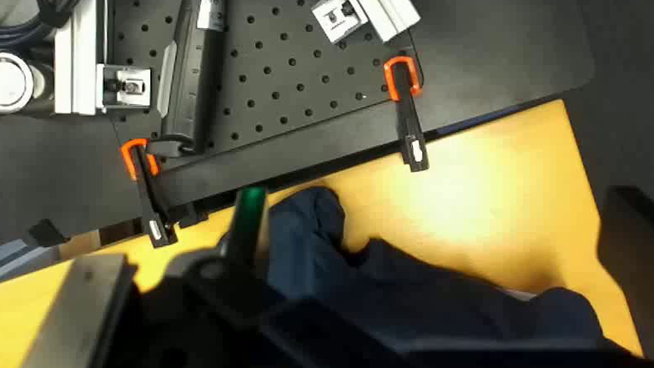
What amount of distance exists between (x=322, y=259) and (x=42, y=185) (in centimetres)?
30.1

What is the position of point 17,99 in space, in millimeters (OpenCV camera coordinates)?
(-282, -77, 556)

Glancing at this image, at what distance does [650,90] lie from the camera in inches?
52.60

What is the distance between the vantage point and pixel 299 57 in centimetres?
58.1

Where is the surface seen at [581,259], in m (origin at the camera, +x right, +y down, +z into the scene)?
(0.288, 0.086, 0.699)

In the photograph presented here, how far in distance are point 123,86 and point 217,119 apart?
0.317 feet

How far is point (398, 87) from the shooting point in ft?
1.89

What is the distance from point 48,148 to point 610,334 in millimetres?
648

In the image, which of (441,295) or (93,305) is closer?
(93,305)

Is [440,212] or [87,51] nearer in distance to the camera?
[87,51]

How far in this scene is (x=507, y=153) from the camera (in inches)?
27.06

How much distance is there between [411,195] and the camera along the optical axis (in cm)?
70.2

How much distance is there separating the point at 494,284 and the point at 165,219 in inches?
14.40

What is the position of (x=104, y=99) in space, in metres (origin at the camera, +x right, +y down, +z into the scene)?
(-0.210, -0.080, 0.575)

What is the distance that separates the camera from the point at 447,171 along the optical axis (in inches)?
27.37

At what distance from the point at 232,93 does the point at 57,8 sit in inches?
6.73

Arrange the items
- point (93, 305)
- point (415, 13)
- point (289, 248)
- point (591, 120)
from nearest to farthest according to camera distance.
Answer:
point (93, 305) → point (415, 13) → point (289, 248) → point (591, 120)

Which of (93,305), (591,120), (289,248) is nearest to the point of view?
(93,305)

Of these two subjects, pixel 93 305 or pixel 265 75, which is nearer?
pixel 93 305

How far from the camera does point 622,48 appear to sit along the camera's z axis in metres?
1.32

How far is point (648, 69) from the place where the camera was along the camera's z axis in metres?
1.33

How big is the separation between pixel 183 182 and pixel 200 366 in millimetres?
530

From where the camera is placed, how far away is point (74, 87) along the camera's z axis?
0.57m
